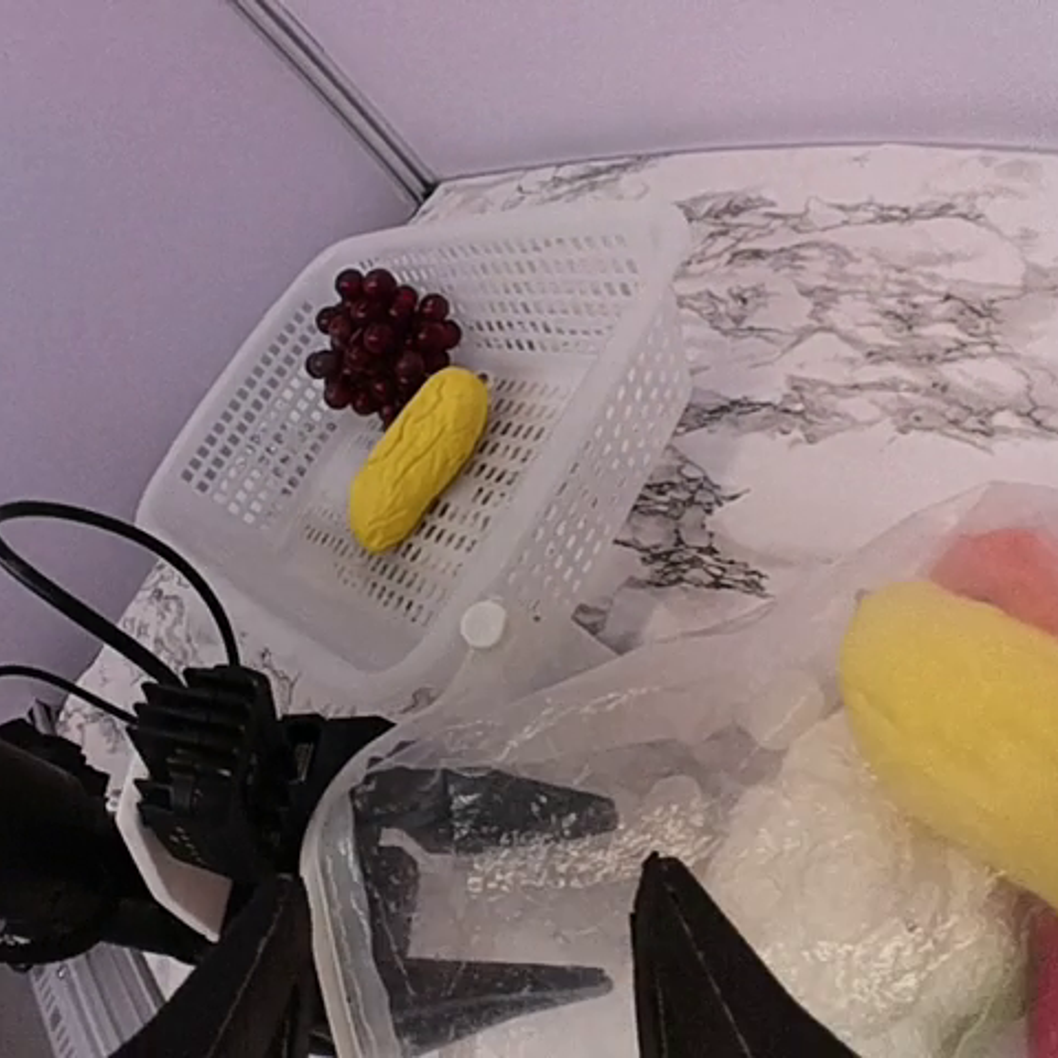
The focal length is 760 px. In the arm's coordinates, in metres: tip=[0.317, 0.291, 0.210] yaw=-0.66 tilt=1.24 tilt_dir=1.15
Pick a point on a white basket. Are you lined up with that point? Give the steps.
White basket: pixel (558, 296)
Going straight down, the gripper lands at: (784, 972)
Error right in the image ≈ -0.023 m
Error up in the image ≈ 0.349 m
Image right, in the arm's axes = (cos(yaw), sin(yaw)) = (cos(-0.66), sin(-0.66)) = (0.790, -0.613)
Image up, in the arm's axes = (-sin(yaw), cos(yaw)) = (0.613, 0.790)
Move = error right * image right + error up * image up = -0.023 * (0.790, -0.613) + 0.349 * (0.613, 0.790) = (0.196, 0.290) m
Target = tip + move = (0.317, 0.291) + (0.196, 0.290) = (0.513, 0.581) m
Distance to move = sqrt(0.196^2 + 0.290^2) = 0.350 m
Lined up (within 0.02 m)? 0.350 >= 0.02, so no
